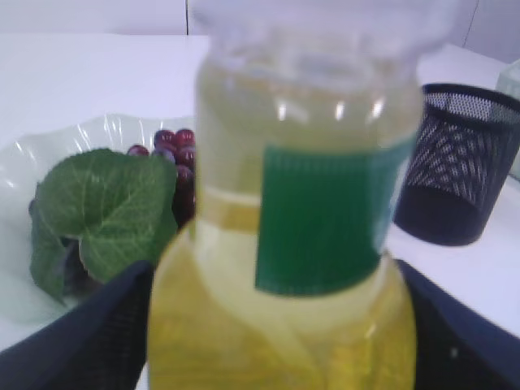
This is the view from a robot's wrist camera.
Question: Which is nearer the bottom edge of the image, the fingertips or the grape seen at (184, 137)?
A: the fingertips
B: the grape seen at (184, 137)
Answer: A

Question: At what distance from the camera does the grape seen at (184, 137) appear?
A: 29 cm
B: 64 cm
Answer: A

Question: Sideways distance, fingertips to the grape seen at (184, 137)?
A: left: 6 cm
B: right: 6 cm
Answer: A

